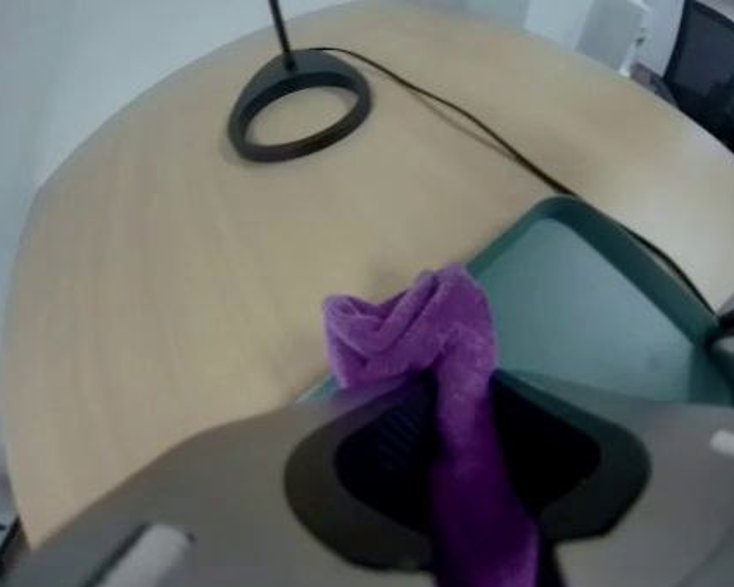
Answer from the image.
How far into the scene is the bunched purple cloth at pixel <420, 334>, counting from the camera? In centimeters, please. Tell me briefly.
The camera is 10.9 centimetres from the bunched purple cloth at pixel <420, 334>.
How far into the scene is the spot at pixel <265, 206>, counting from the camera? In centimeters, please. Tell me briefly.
The camera is 18.0 centimetres from the spot at pixel <265, 206>.
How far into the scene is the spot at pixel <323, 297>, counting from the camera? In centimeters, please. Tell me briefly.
The camera is 14.8 centimetres from the spot at pixel <323, 297>.
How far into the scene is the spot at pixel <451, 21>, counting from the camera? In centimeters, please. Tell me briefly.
The camera is 27.5 centimetres from the spot at pixel <451, 21>.
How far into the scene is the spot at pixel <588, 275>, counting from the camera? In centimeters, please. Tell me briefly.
The camera is 11.7 centimetres from the spot at pixel <588, 275>.
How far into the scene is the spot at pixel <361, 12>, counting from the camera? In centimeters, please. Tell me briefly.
The camera is 32.8 centimetres from the spot at pixel <361, 12>.
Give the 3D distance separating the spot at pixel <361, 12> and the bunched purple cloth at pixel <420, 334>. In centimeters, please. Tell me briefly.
57.7 centimetres
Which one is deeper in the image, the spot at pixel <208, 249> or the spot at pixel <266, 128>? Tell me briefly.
The spot at pixel <266, 128> lies farther out.
